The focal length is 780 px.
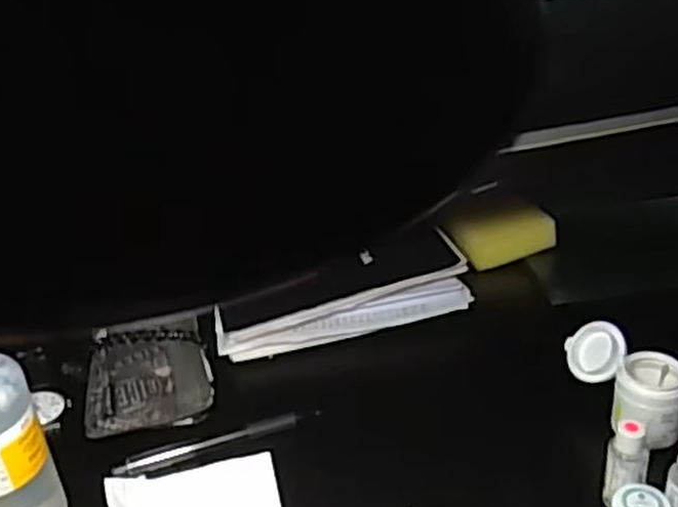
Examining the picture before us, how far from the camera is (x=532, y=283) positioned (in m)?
0.70

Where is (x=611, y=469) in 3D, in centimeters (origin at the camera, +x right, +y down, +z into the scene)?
(16.4, 13.0, 46.7)

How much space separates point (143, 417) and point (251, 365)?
0.359ft

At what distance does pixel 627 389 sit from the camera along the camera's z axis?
51.3 cm

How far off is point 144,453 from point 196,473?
0.16 meters

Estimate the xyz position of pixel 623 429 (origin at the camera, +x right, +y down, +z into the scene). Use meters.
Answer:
(0.165, 0.102, 0.451)

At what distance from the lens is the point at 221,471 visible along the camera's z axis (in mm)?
393

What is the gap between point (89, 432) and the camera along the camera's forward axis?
0.54 meters

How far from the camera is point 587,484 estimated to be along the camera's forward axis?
0.51 metres

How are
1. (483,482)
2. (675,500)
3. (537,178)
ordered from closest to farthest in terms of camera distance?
(675,500)
(483,482)
(537,178)

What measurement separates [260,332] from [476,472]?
0.21 meters

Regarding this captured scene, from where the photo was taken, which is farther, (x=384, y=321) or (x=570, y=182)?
(x=570, y=182)

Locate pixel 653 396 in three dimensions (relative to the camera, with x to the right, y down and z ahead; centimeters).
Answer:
(20.3, 9.3, 50.1)

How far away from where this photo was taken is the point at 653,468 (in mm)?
459

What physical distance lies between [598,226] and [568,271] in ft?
0.16

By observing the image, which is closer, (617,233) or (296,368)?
(296,368)

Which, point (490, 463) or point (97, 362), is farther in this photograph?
point (97, 362)

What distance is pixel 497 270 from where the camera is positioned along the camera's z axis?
0.73 meters

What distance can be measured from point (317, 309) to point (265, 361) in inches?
2.37

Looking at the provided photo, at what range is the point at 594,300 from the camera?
68.0 centimetres

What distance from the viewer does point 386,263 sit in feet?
2.21

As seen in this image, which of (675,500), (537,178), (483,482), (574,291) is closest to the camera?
(675,500)

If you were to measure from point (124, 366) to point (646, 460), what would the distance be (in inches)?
14.22
